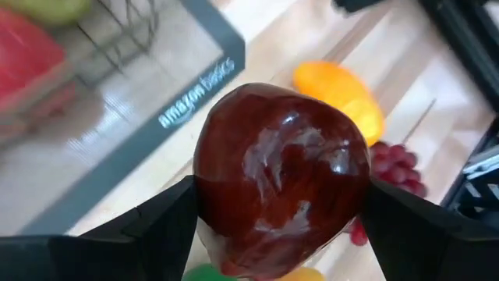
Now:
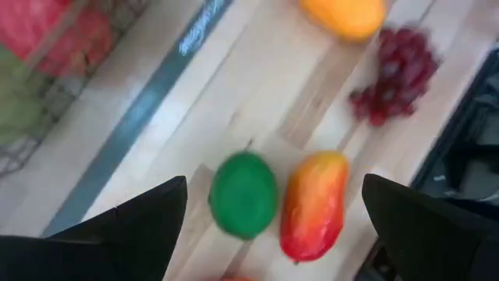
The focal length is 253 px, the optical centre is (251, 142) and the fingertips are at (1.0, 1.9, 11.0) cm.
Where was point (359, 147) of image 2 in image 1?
[334, 258]
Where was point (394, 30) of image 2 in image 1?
[389, 145]
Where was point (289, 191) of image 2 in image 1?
out of view
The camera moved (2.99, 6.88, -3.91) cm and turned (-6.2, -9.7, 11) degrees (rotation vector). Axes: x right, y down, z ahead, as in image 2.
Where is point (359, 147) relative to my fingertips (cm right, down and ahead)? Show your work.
Match in image 1: (334, 258)
Lens distortion: small
Corrected for the turn = (334, 258) rotated by (6.2, 9.7, -11) degrees = (399, 212)
Shift in y = 212 - 147 = 65 px
Pixels from centre = 212 - 142 = 70 px
Depth = (focal length * move down - pixels from centre * move ahead) / shift = (253 * 6.88 - 70 * (-3.91)) / 65 = (1740.64 - (-273.7)) / 65 = 2014.34 / 65 = 31.0 cm
Right of the camera = (x - centre x) * depth / focal length = (359 - 251) * 31.0 / 253 = 13.2 cm
Down from the camera = (y - centre y) * depth / focal length = (147 - 142) * 31.0 / 253 = 0.6 cm
From the fingertips = (right, down, depth) - fingertips = (13.2, 0.6, 31.0) - (1.0, 1.9, 11.0) = (12.2, -1.3, 20.0) cm
Between the fingers? no
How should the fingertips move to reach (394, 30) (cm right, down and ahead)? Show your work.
Match in image 1: (389, 145)
Lens distortion: small
Corrected for the turn = (389, 145) rotated by (6.2, 9.7, -11) degrees = (448, 82)
Shift in x = 448 - 394 = 54 px
Pixels from centre = 448 - 251 = 197 px
Depth = (focal length * move right - pixels from centre * move ahead) / shift = (253 * 2.99 - 197 * (-3.91)) / 54 = (756.47 - (-770.27)) / 54 = 1526.74 / 54 = 28.3 cm
Right of the camera: about 16.2 cm
Down from the camera: about -12.8 cm
From the fingertips = (right, down, depth) - fingertips = (16.2, -12.8, 28.3) - (1.0, 1.9, 11.0) = (15.2, -14.7, 17.3) cm
Between the fingers? no
